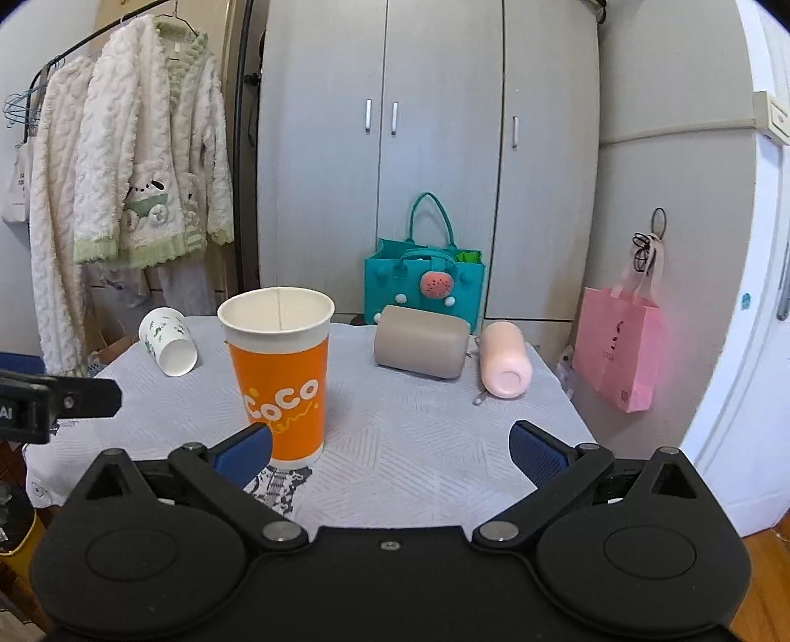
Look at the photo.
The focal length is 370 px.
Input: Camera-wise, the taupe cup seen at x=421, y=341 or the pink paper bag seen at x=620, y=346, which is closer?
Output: Checking the taupe cup seen at x=421, y=341 against the pink paper bag seen at x=620, y=346, the one with less depth is the taupe cup.
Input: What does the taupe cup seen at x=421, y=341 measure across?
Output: Width-wise, the taupe cup seen at x=421, y=341 comes in at 0.107 m.
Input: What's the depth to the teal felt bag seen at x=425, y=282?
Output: In camera coordinates, the teal felt bag seen at x=425, y=282 has a depth of 0.862 m.
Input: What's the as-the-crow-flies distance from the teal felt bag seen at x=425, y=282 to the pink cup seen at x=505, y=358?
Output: Straight-line distance, the teal felt bag seen at x=425, y=282 to the pink cup seen at x=505, y=358: 0.498 m.
